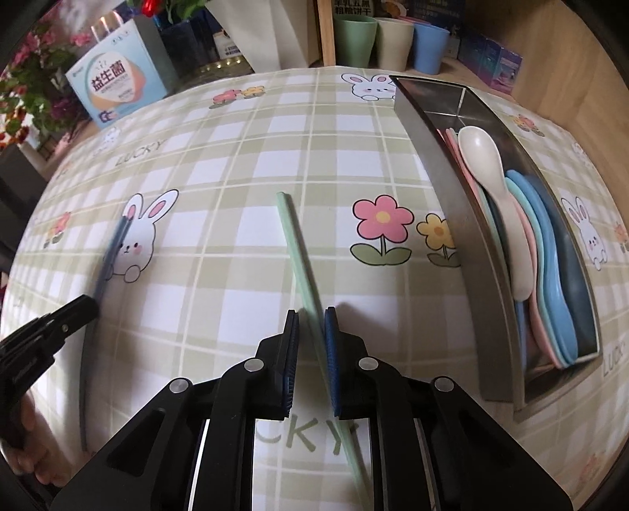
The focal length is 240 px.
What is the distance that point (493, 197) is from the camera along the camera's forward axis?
0.433 ft

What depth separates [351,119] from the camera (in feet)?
0.684

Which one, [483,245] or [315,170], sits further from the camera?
[315,170]

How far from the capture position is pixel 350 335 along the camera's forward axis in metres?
0.098

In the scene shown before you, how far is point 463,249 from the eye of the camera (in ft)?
0.416

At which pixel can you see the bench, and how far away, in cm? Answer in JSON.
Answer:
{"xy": [236, 165], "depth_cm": 19.1}

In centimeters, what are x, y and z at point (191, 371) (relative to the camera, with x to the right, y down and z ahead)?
(-7.1, 6.6, 12.2)

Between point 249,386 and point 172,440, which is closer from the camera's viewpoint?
point 172,440

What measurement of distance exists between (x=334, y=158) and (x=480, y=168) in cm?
12.0

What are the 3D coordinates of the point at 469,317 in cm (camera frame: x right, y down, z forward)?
(9.6, 3.3, 12.0)

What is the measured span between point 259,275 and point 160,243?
0.300 ft

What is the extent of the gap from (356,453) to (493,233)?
16.3cm

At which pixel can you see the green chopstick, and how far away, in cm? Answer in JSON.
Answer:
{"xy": [299, 252], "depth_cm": 14.8}

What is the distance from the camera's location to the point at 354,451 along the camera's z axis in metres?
0.096

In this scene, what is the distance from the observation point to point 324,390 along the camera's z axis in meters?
0.113

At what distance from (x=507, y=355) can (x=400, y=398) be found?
6.4 cm

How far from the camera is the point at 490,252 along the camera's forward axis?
3.72 inches

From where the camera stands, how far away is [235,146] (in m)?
0.205

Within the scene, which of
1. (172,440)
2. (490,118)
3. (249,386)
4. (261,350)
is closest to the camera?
(172,440)
